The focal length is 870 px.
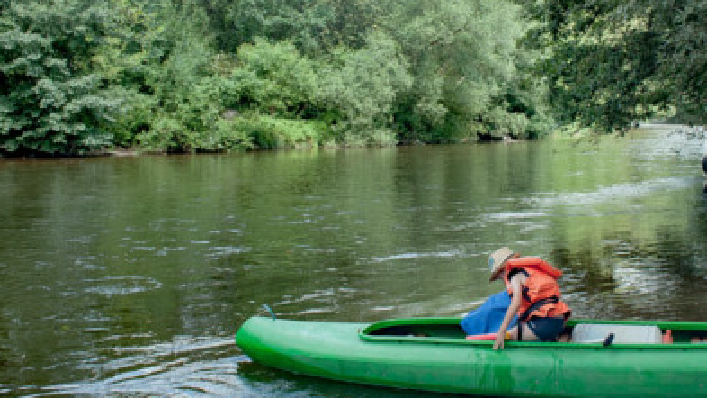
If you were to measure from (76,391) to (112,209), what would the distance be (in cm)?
1133

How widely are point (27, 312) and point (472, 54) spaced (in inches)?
1387

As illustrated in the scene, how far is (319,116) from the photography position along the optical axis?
138 feet

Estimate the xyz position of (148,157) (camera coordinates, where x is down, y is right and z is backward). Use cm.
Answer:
(-161, -786, -3431)

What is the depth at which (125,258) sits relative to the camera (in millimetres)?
12401

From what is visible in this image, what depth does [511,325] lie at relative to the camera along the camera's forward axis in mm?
6432

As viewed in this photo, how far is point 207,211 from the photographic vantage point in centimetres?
1730

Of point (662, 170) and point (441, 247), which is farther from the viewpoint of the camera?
point (662, 170)

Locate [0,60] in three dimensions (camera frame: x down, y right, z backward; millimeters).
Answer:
(-5092, -12826, -32916)

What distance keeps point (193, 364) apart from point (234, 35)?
1577 inches

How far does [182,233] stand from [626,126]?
732 cm

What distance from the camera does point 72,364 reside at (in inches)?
297

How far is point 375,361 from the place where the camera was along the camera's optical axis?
6533mm

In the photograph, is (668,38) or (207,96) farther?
(207,96)

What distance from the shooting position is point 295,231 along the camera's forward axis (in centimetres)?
1464

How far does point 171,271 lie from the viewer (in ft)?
37.5

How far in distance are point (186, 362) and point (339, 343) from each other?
1.49m

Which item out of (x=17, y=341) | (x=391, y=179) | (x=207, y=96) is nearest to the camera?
(x=17, y=341)

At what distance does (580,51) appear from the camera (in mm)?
11653

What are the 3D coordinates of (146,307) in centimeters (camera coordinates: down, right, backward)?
(115, -218, -952)

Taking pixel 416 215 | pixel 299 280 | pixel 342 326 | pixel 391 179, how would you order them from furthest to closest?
pixel 391 179 > pixel 416 215 > pixel 299 280 > pixel 342 326

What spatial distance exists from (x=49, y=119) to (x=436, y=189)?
17.6m

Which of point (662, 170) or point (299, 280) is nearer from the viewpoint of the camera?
point (299, 280)
